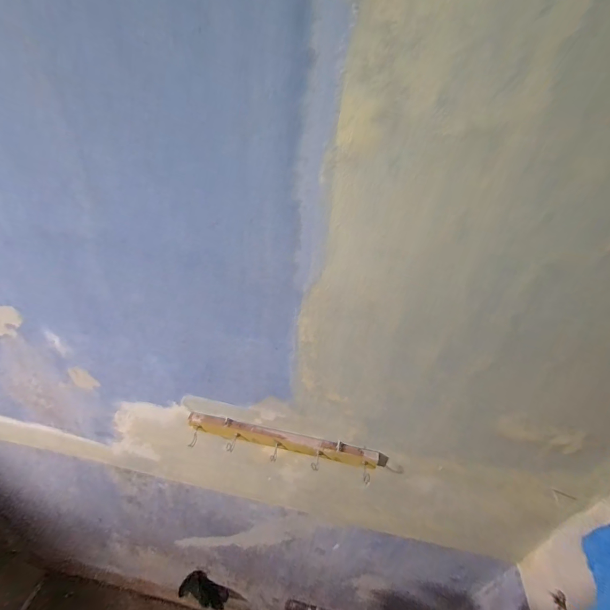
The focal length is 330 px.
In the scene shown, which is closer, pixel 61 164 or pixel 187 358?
pixel 61 164

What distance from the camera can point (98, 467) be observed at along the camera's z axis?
3.135 ft

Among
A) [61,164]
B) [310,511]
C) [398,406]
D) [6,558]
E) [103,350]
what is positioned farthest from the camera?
[6,558]

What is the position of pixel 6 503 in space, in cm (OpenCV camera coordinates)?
(-111.3, 74.1, 121.7)

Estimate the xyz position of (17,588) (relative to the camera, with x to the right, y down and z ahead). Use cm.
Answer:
(-111.4, 110.0, 126.3)

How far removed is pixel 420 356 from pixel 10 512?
164.1 cm

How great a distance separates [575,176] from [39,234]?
0.71 meters

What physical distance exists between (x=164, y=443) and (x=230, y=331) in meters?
0.47

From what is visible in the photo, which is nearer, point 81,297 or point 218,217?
point 218,217

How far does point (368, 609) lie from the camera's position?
1.23 m

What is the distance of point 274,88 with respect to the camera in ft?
1.09

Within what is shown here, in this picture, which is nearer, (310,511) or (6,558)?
(310,511)

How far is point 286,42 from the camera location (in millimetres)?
309

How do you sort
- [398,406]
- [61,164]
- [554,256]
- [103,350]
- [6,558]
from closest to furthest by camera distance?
[554,256] < [61,164] < [398,406] < [103,350] < [6,558]

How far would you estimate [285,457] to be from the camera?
71.8cm

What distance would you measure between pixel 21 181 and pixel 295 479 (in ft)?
2.52

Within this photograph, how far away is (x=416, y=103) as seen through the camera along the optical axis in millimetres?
316

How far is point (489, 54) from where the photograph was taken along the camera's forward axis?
287 mm

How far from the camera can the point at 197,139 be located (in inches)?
14.93

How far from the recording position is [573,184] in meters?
0.33

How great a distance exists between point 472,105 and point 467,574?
3.918 ft

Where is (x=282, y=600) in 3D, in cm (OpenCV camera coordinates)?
(-8.8, 117.6, 129.7)

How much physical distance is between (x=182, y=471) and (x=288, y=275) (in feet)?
2.39
